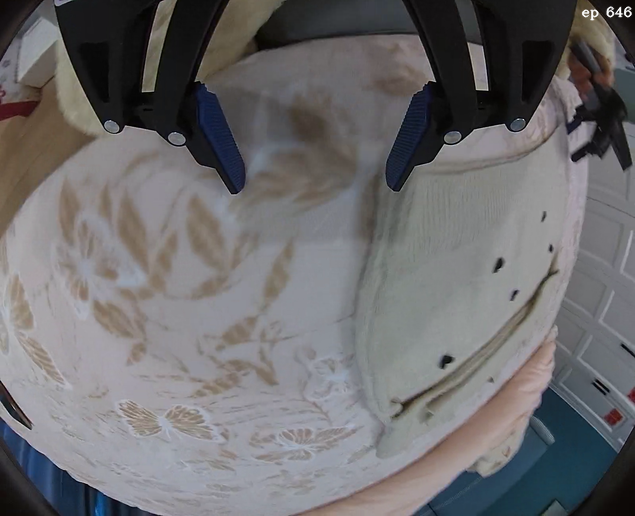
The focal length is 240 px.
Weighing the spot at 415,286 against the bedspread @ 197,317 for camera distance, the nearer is the bedspread @ 197,317.
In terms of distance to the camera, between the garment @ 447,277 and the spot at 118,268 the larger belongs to the garment @ 447,277.
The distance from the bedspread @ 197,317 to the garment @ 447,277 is 19.5 cm.
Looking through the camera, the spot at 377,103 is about 13.0 cm away.
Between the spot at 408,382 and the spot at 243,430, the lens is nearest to the spot at 243,430.
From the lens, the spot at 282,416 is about 20.1 cm away.
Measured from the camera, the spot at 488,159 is 17.2 cm away.
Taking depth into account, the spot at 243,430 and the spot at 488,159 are 35.2 cm apart.
